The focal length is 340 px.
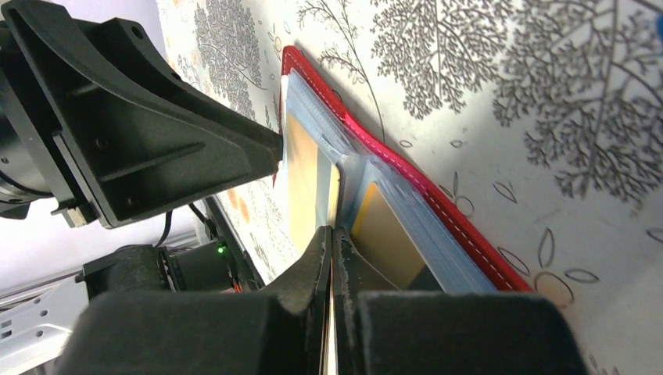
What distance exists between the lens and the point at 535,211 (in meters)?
0.085

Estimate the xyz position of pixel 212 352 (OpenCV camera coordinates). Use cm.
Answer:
(-1.1, 1.4, 3.0)

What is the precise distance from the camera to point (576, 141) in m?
0.073

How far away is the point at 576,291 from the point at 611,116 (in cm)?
4.2

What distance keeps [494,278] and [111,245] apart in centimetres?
75.7

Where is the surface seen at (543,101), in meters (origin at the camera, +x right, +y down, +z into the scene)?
(0.047, -0.020, 0.076)

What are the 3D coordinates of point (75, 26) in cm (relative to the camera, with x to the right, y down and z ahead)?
(-11.6, -7.3, 14.9)

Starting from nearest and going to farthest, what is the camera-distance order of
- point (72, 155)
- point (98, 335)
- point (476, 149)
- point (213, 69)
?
point (98, 335) < point (476, 149) < point (72, 155) < point (213, 69)

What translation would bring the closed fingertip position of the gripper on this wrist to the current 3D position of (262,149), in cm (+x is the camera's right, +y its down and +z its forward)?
(-3.4, -3.8, 1.2)

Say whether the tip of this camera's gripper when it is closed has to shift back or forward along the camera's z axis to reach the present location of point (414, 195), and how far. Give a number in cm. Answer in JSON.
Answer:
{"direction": "back", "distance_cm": 3.9}

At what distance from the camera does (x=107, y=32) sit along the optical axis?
0.593 ft

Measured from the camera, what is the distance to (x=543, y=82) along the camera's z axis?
7.5 cm

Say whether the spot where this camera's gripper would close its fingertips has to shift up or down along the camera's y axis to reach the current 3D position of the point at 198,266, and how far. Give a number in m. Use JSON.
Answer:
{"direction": "down", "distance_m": 0.068}

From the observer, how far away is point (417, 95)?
10.7cm

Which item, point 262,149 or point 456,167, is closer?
point 456,167

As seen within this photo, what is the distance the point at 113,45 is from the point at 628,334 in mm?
243

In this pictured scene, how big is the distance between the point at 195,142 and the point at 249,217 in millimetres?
174

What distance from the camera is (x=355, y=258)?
0.338 feet

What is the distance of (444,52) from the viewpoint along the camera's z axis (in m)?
0.094

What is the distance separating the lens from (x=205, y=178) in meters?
0.166

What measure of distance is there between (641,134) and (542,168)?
20 mm

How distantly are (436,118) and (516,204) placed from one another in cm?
3.4

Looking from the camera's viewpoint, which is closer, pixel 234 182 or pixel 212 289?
pixel 234 182

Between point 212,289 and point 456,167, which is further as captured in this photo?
point 212,289

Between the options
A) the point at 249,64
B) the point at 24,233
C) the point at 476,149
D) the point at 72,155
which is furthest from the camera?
the point at 24,233

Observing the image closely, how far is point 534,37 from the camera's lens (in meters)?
0.074

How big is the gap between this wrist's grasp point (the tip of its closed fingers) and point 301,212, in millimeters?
34
